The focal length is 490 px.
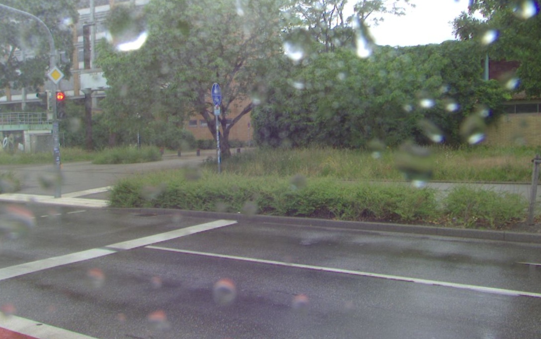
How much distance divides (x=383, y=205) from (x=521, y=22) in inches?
149

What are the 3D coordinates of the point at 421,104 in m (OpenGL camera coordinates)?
(6.45, 2.68, -21.35)

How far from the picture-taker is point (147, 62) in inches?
773

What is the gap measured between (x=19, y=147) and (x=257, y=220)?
30601 millimetres

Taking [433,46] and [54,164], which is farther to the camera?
[54,164]

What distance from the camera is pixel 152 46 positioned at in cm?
1687

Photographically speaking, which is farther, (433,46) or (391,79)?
(433,46)

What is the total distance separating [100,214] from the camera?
1114cm

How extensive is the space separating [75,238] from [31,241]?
69cm

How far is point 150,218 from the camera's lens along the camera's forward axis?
11580mm

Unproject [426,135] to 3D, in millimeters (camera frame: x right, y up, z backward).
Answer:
(8052, 1705, -25914)

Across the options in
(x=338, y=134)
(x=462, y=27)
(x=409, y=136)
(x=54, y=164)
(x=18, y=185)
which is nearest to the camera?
(x=462, y=27)

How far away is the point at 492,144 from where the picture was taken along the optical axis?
26.3m

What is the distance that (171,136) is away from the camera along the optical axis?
4527cm

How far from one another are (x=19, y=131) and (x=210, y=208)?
29985 millimetres

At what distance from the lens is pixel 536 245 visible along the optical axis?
25.3 feet

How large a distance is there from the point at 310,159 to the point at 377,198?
29.9 ft

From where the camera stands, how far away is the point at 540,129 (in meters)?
25.5

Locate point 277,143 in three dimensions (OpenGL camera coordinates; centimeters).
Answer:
(38, 155, -3011)

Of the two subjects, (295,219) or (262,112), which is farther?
(262,112)

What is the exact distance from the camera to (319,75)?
18.1 m

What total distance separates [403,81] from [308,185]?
38.1 ft

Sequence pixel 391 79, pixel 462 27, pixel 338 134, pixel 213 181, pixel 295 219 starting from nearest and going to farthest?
pixel 462 27, pixel 295 219, pixel 213 181, pixel 391 79, pixel 338 134
